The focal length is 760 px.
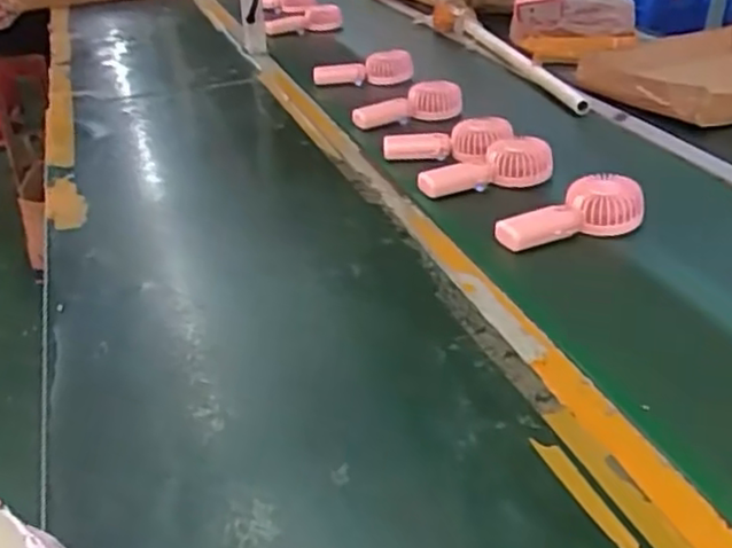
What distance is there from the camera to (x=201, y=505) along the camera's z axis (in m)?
0.54

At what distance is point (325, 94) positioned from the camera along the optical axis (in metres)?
1.36

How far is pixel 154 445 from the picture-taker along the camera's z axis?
1.962 feet

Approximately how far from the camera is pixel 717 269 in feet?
2.74

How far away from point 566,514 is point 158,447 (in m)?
0.31

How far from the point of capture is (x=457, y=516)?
530 millimetres

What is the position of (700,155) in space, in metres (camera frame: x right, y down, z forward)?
(0.466, -0.165, 1.065)

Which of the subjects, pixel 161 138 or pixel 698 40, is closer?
pixel 161 138

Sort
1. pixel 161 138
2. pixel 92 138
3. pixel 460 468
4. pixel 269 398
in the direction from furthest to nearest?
pixel 161 138, pixel 92 138, pixel 269 398, pixel 460 468

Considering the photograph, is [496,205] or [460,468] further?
[496,205]

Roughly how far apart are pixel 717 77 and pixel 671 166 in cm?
53.5

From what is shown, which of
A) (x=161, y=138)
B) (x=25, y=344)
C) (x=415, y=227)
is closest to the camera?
(x=415, y=227)

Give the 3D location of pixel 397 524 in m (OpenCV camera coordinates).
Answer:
(0.022, 0.173, 0.529)

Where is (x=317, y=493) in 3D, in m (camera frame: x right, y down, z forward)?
(-0.035, 0.159, 0.553)

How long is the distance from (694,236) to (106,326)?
675mm

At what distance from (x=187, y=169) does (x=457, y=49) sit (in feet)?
2.31

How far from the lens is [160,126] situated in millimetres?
1317

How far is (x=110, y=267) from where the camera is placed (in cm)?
83.0

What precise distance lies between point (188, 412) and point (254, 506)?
0.406 feet

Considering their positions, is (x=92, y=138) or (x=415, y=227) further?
(x=92, y=138)

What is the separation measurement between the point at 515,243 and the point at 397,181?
24.1cm

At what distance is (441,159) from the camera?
3.507ft

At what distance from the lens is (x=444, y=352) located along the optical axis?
0.69 m
